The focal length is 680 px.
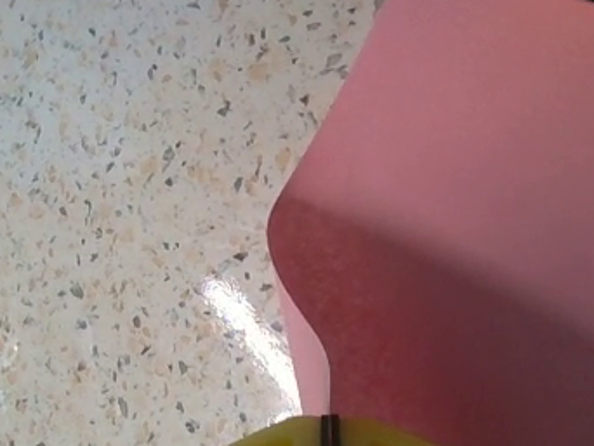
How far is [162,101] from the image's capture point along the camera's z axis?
0.159 meters

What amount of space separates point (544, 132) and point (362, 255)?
0.132 feet

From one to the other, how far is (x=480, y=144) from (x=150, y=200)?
0.254 feet

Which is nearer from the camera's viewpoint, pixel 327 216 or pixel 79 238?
pixel 327 216

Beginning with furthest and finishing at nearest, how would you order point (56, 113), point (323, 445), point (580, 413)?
point (56, 113) → point (580, 413) → point (323, 445)

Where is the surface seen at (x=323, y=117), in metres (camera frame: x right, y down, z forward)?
(0.005, -0.021, 0.136)

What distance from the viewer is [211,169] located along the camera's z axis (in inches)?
5.89

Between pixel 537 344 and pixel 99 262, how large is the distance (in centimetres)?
10.2

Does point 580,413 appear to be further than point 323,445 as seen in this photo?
Yes

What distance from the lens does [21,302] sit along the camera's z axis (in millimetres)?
178

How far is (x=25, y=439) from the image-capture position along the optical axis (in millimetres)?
173

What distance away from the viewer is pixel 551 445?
11.0 cm

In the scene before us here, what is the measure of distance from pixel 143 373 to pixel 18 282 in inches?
1.91

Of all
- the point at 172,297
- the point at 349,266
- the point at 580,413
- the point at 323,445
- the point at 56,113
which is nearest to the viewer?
the point at 323,445

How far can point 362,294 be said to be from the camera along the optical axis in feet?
0.425

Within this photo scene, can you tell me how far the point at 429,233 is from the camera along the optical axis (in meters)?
0.123

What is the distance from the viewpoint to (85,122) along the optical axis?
0.561ft

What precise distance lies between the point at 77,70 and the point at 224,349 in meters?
0.083

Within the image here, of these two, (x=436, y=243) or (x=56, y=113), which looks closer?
(x=436, y=243)

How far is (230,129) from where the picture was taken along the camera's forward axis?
0.148 m

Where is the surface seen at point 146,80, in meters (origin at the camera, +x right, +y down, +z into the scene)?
(-0.035, -0.034, 0.161)

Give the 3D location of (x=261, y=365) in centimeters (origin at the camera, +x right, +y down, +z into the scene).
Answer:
(-0.7, 2.9, 13.9)

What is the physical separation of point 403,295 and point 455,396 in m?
0.020
